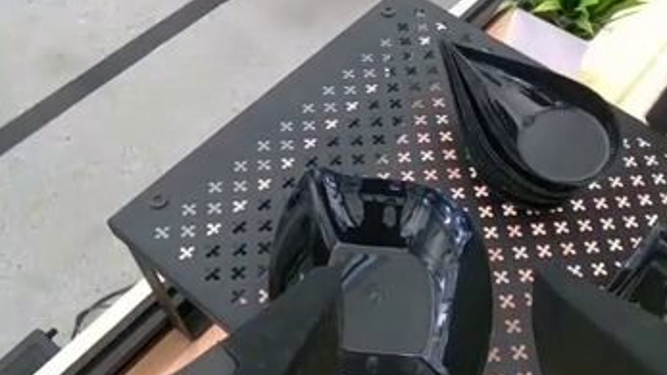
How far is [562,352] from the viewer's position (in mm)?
88

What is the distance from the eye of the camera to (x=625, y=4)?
0.42m

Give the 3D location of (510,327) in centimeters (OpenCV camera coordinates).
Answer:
(7.4, 5.9, 25.5)

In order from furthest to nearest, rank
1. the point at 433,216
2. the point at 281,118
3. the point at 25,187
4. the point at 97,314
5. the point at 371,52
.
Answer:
1. the point at 25,187
2. the point at 97,314
3. the point at 371,52
4. the point at 281,118
5. the point at 433,216

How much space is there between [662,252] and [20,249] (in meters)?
1.38

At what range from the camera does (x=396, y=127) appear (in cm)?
31.5

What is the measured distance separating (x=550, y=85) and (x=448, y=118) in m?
0.05

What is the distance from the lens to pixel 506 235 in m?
0.28

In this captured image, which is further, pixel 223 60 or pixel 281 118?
pixel 223 60

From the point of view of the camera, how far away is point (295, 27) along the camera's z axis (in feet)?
5.71

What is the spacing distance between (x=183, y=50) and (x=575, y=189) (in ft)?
5.08

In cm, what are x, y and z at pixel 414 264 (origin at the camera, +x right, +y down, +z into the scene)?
(3.4, 3.2, 25.8)

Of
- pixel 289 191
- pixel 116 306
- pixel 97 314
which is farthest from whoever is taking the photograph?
pixel 97 314

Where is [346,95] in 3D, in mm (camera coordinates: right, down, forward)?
(8, -48, 326)

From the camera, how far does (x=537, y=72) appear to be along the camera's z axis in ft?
0.97

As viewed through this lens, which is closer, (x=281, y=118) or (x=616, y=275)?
(x=616, y=275)

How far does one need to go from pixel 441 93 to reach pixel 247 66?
1.39 metres

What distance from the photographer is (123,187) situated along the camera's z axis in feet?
4.77

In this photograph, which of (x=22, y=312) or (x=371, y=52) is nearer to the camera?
(x=371, y=52)

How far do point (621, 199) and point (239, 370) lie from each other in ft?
0.87

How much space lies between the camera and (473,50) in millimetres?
298

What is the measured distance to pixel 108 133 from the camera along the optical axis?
1541 millimetres

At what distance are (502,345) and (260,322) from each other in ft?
0.63
